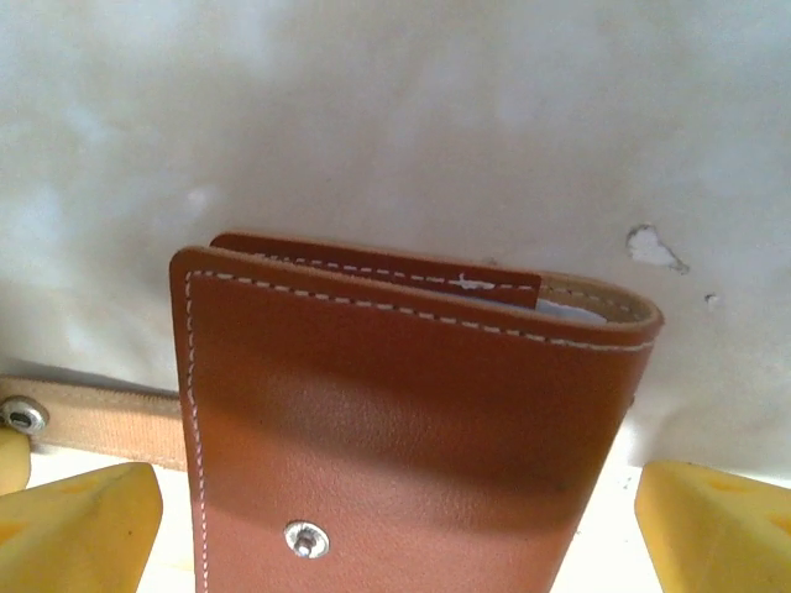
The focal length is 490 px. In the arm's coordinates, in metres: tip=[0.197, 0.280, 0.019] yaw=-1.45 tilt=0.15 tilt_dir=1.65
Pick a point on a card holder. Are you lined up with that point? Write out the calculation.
Card holder: pixel (408, 408)
Spot straight below the gripper: (398, 485)
Offset right in the image ≈ 0.003 m
Offset up in the image ≈ 0.025 m
Image right, in the arm's axes = (cos(yaw), sin(yaw)) = (cos(-1.45), sin(-1.45)) = (0.121, -0.993)
Image up, in the arm's axes = (-sin(yaw), cos(yaw)) = (0.993, 0.121)
Move = offset right × image right + offset up × image up = 0.003 × (0.121, -0.993) + 0.025 × (0.993, 0.121) = (0.025, 0.000) m
Goal = tip + move = (0.197, 0.280) + (0.025, 0.000) = (0.222, 0.280) m
Length of the move = √(0.025² + 0.000²) = 0.025 m
Lined up (within 0.02 m)? 0.025 ≥ 0.02, so no
